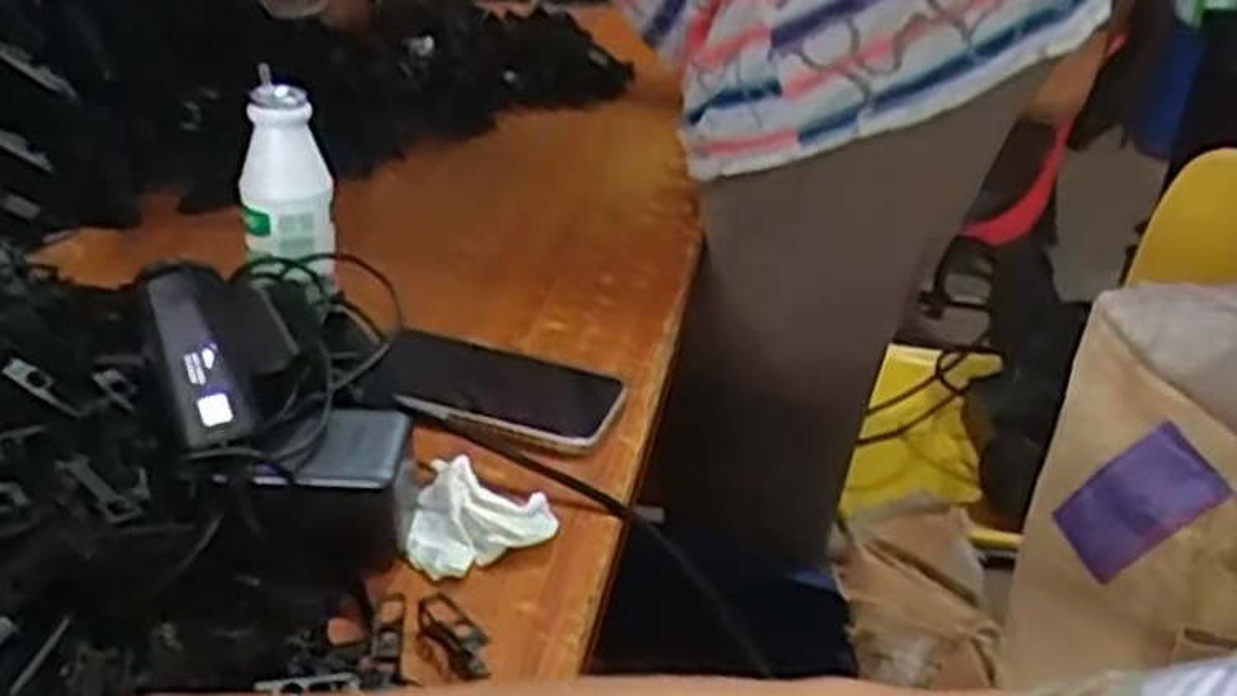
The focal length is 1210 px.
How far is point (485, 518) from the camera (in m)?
0.549
